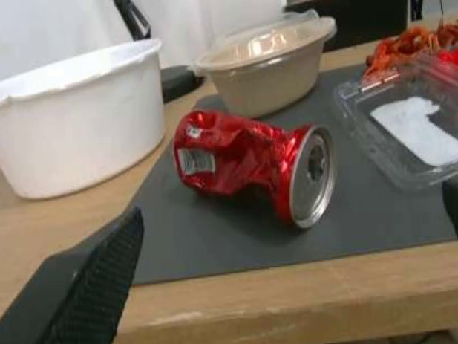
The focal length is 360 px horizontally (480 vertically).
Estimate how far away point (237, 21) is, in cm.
75.2
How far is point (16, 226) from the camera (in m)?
0.354
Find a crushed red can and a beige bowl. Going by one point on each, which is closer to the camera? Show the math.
Crushed red can: pixel (224, 153), depth ≈ 27.2 cm
Beige bowl: pixel (261, 69), depth ≈ 40.1 cm
Depths: 27.2 < 40.1
Closer: crushed red can
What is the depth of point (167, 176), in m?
0.365
